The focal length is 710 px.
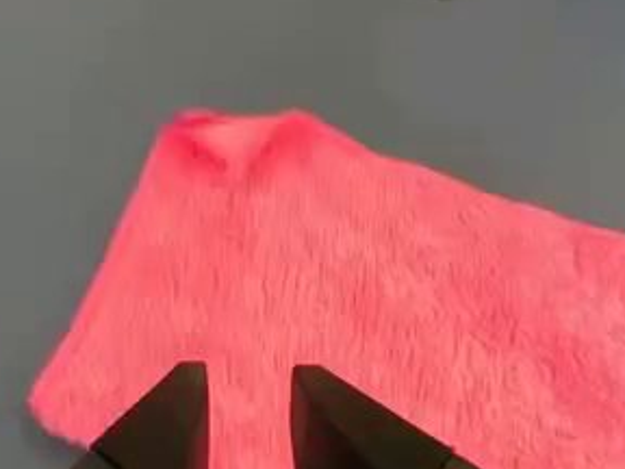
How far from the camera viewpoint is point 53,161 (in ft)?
0.81

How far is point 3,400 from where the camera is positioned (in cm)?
18.3

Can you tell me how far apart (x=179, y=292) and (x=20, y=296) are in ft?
0.17

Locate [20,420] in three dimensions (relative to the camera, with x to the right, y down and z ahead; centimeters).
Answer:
(-8.0, 5.1, 18.1)

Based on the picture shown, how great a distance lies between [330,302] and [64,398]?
93mm

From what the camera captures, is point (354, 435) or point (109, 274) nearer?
point (354, 435)

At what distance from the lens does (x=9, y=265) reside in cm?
21.1

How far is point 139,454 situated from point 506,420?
18.3cm

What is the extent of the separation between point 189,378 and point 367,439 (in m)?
0.03

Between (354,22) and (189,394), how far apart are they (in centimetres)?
30.0

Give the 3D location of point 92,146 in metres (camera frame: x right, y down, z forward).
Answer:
(-0.083, -0.034, 0.258)

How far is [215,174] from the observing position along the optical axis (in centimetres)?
25.7

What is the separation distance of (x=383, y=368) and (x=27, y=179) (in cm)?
13.8

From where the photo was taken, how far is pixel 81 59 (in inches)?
11.30

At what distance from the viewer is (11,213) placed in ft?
0.74

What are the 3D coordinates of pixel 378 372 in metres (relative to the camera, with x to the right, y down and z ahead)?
(0.020, 0.044, 0.228)

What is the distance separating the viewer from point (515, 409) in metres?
0.23

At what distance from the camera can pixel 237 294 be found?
230 millimetres

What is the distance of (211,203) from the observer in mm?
251
